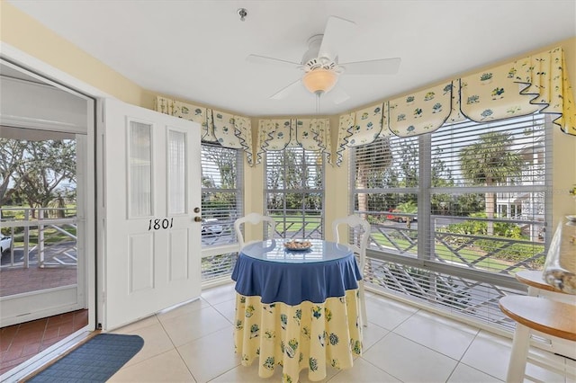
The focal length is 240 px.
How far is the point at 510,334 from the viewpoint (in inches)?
82.8

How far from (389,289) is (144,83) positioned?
3622mm

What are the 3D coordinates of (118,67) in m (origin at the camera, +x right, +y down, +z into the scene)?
(-1.56, -1.14, 2.25)

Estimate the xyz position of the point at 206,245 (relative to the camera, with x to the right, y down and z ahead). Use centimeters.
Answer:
(-110, 73, 329)

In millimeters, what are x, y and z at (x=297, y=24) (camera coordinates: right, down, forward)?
(63, -1121, 1643)

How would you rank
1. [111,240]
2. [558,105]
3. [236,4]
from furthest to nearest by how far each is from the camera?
[111,240] > [558,105] > [236,4]

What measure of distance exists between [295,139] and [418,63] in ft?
5.51

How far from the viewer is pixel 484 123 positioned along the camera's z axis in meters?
2.23

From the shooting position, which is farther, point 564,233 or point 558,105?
point 558,105

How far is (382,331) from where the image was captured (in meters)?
2.24

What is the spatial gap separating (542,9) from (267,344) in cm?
277

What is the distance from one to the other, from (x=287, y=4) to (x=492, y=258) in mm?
2692

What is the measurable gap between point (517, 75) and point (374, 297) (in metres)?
2.54

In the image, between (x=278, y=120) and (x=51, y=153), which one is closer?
(x=51, y=153)

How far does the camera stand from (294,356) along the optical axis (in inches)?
60.6

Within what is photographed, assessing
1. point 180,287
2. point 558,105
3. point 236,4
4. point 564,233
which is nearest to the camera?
point 564,233

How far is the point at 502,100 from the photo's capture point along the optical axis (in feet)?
6.77

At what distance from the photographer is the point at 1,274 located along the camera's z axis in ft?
7.78

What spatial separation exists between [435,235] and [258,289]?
2.03 m

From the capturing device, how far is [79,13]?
1574mm

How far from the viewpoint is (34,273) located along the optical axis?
2523mm

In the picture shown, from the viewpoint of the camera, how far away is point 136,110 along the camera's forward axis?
2.37 m

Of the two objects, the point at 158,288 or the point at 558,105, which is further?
the point at 158,288
